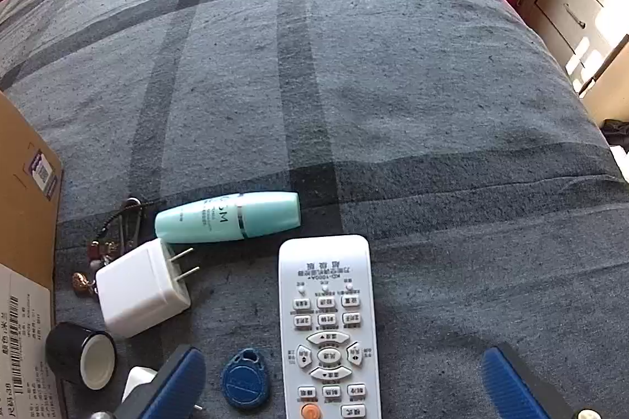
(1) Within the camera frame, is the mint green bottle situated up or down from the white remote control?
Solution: up
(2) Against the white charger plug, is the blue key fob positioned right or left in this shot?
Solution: right
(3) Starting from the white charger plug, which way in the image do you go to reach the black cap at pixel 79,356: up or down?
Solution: down
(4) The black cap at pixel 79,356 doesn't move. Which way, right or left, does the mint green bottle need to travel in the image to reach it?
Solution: left
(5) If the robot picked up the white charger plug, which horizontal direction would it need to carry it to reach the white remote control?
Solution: right
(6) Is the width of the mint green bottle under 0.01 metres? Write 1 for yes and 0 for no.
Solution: 0
